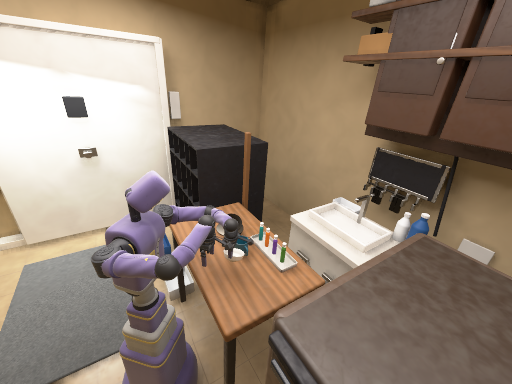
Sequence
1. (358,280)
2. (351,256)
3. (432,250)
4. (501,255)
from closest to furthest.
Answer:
1. (358,280)
2. (432,250)
3. (351,256)
4. (501,255)

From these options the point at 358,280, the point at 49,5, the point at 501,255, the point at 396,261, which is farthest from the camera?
the point at 49,5

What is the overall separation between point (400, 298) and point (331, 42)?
8.038 ft

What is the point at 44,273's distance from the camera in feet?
7.20

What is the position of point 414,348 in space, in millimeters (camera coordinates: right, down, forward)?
(463, 457, 672)

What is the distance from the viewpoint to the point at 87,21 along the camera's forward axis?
222.6 centimetres

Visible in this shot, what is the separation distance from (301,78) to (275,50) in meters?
0.67

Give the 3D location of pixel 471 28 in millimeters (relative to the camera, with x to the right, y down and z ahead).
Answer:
(1106, -839, 1180)

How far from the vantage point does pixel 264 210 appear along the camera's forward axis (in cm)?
356.5

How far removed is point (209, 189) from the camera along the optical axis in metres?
1.96

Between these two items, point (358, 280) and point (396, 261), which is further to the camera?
point (396, 261)

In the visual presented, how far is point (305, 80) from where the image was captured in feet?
8.95

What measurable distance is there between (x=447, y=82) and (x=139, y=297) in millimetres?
1957

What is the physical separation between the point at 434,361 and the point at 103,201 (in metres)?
3.16

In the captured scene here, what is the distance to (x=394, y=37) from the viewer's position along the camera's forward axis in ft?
4.73

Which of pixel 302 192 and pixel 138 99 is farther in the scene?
pixel 302 192

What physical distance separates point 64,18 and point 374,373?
131.28 inches

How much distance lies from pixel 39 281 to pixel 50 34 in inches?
86.73

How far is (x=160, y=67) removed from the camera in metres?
2.50

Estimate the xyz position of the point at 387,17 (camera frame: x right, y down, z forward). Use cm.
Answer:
(90.0, -119.4, 157.3)

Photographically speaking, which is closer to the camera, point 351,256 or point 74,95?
point 351,256

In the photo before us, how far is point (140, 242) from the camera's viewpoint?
2.875ft

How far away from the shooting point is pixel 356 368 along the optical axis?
24.21 inches
